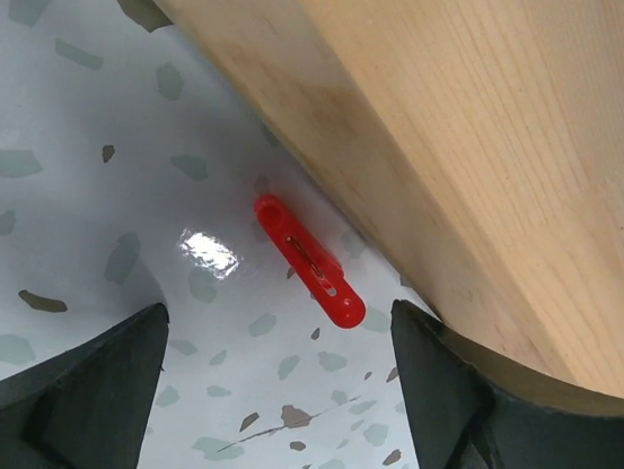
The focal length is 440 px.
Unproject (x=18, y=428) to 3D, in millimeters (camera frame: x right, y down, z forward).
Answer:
(-47, 31, 69)

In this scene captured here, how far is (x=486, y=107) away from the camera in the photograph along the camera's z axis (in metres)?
0.145

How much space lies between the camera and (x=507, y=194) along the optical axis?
166 mm

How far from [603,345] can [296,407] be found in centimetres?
17.6

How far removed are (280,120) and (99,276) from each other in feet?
0.244

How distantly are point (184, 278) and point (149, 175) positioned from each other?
0.038 m

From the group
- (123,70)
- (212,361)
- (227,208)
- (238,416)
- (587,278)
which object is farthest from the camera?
(587,278)

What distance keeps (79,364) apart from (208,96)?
0.245 feet

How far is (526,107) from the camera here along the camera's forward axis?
14.9cm

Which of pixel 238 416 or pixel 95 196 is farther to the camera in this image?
pixel 238 416

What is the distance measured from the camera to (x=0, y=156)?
4.39 inches

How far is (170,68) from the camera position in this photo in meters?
0.114

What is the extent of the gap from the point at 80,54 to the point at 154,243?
5.7 cm

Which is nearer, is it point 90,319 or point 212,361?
point 90,319

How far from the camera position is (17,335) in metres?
0.138

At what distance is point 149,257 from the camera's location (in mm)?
139

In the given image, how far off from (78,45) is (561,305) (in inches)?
8.78

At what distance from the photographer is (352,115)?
132mm

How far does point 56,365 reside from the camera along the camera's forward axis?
92 mm

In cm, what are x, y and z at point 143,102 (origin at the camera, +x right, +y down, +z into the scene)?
(-4.5, -3.5, 11.6)

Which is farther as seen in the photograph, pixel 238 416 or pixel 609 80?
pixel 238 416

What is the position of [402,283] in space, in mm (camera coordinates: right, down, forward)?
(37, 20, 181)

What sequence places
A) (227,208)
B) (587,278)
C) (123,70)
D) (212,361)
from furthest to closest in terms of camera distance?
(587,278) > (212,361) > (227,208) > (123,70)
